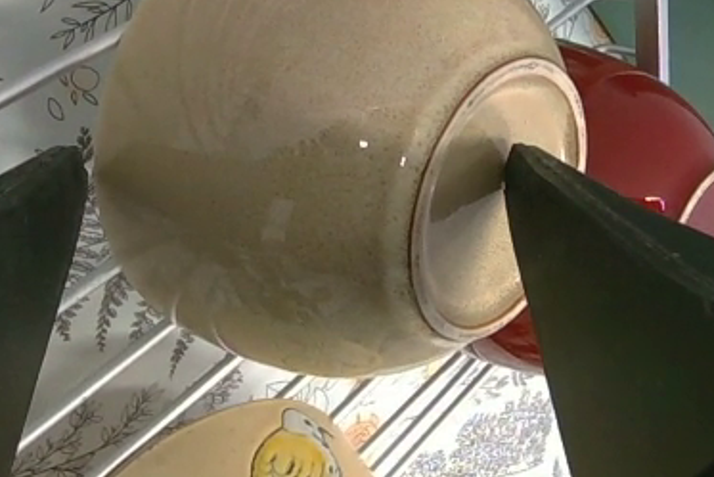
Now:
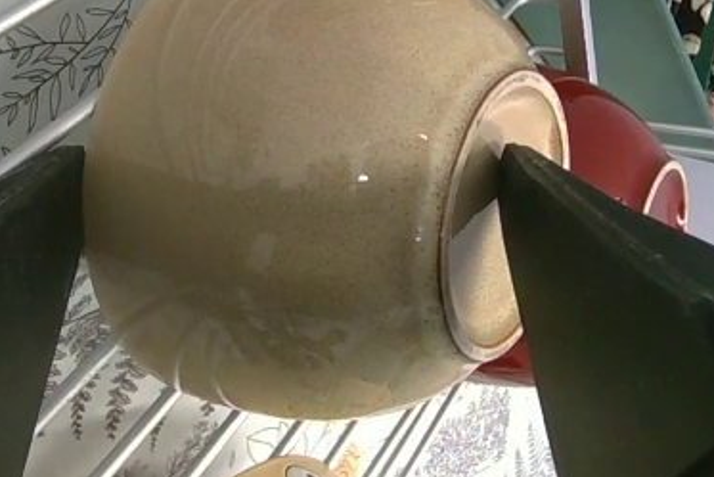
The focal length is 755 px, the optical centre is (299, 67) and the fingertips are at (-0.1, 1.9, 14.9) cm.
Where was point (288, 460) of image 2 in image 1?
[287, 403]
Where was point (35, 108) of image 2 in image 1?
[91, 36]
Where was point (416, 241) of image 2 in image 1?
[389, 210]
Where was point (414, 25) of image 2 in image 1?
[421, 1]
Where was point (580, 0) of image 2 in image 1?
[657, 1]
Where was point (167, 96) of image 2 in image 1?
[186, 45]
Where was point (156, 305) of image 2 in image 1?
[159, 241]
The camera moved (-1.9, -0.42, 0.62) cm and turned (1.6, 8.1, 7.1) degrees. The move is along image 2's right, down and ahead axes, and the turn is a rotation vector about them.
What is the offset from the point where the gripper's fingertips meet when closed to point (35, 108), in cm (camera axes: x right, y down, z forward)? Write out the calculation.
Match in image 1: (91, 36)
Lens distortion: small
Without the rotation = (91, 36) rotated by (-1.6, -8.1, -7.1) degrees = (-30, 90)
Disparity in x = -30 − 35 = -65 px
Pixels from centre = -30 − 299 = -329 px
Depth = (focal length × move right − pixels from centre × move ahead) / disparity = (755 × (-1.9) − (-329) × 0.62) / (-65) = (-1434.5 − (-203.98)) / (-65) = -1230.52 / (-65) = 18.9 cm
Right of the camera = (x − centre x) × depth / focal length = (35 − 299) × 18.9 / 755 = -6.6 cm
Down from the camera = (y − centre y) × depth / focal length = (108 − 67) × 18.9 / 755 = 1.0 cm
Offset = (right, down, depth) − fingertips = (-6.6, 1.0, 18.9) − (-0.1, 1.9, 14.9) = (-6.5, -0.9, 4.0) cm
Would closing now pinch that exact spot? no
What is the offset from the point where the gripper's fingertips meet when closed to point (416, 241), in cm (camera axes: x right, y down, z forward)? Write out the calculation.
Match in image 1: (389, 210)
Lens distortion: small
Without the rotation = (389, 210) rotated by (-1.6, -8.1, -7.1) degrees = (301, 225)
Disparity in x = 301 − 416 = -115 px
Pixels from centre = 301 − 299 = 2 px
Depth = (focal length × move right − pixels from centre × move ahead) / disparity = (755 × (-1.9) − 2 × 0.62) / (-115) = (-1434.5 − 1.24) / (-115) = -1435.74 / (-115) = 12.5 cm
Right of the camera = (x − centre x) × depth / focal length = (416 − 299) × 12.5 / 755 = 1.9 cm
Down from the camera = (y − centre y) × depth / focal length = (241 − 67) × 12.5 / 755 = 2.9 cm
Offset = (right, down, depth) − fingertips = (1.9, 2.9, 12.5) − (-0.1, 1.9, 14.9) = (2.0, 1.0, -2.4) cm
Would closing now pinch that exact spot? maybe
